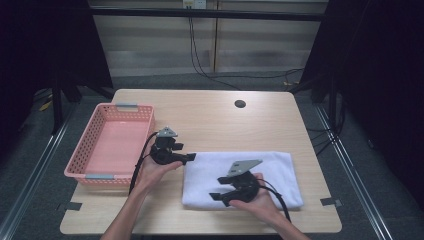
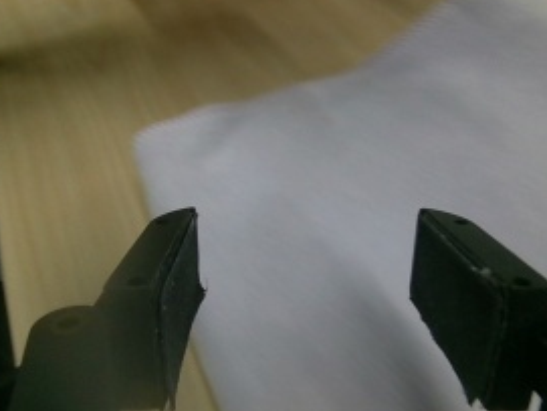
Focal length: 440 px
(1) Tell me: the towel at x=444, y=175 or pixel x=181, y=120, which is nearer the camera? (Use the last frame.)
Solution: towel at x=444, y=175
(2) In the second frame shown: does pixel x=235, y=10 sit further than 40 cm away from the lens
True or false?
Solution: False
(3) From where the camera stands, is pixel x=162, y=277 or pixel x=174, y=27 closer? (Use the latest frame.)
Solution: pixel x=162, y=277
